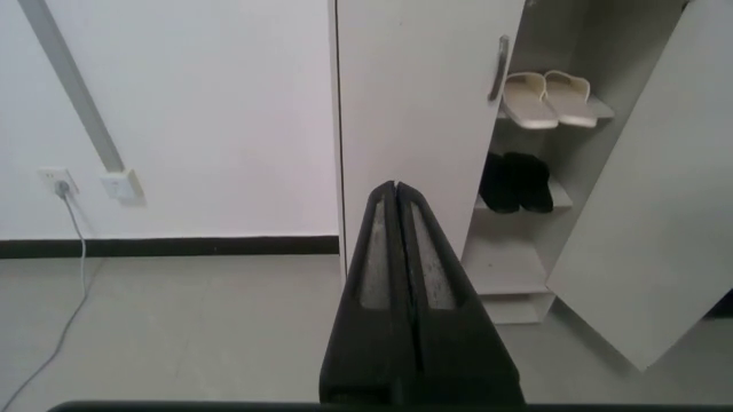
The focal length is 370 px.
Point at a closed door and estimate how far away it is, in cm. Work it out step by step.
Position in the image: (418, 115)
Endpoints: (340, 135), (491, 135)
Apparent size = 491 - 340 = 151 px
True size: about 27.2 cm
Depth = focal length * true size / apparent size = 370 * 27.2 / 151 = 66.6 cm
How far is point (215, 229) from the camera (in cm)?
120.7
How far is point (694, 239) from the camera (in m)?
0.638
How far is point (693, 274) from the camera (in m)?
0.653
